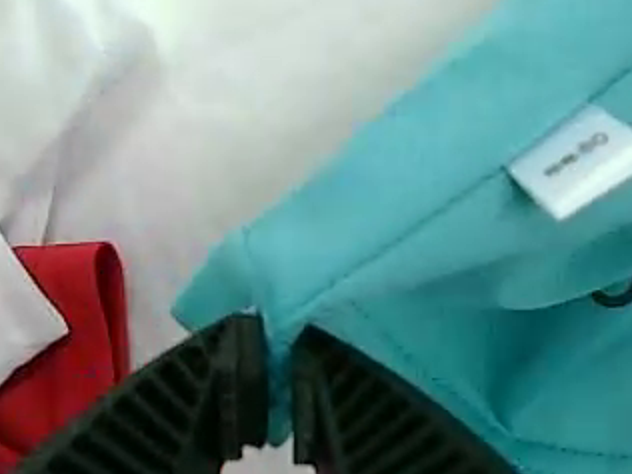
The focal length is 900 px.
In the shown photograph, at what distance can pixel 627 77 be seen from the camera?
0.431 ft

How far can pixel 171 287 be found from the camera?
225 mm

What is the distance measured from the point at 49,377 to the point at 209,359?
0.381 feet

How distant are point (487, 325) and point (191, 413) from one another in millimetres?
81

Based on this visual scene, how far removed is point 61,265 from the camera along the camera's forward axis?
0.22 meters

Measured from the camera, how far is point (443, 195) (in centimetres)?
13.2

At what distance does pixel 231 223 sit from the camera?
218 millimetres

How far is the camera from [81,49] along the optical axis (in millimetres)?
211

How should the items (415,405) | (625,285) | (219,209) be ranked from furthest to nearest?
1. (219,209)
2. (625,285)
3. (415,405)

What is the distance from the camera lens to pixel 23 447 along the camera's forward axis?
0.22 meters

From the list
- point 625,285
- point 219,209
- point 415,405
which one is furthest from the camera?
point 219,209

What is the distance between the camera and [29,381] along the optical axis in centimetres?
22.5

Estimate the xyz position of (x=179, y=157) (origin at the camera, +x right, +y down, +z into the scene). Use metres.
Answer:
(-0.034, -0.020, 0.222)

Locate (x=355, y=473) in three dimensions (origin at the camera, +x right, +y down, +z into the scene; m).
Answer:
(0.004, 0.026, 0.100)

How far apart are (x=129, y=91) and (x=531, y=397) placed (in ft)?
0.40

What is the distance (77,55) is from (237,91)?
3.8 cm

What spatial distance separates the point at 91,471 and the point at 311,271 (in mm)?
49

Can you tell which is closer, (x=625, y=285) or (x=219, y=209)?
(x=625, y=285)

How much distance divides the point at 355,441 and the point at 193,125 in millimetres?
130

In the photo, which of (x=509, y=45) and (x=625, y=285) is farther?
(x=625, y=285)

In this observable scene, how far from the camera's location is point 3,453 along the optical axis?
21.8 cm

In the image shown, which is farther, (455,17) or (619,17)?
(455,17)

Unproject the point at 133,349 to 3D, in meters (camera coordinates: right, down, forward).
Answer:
(-0.047, 0.028, 0.231)
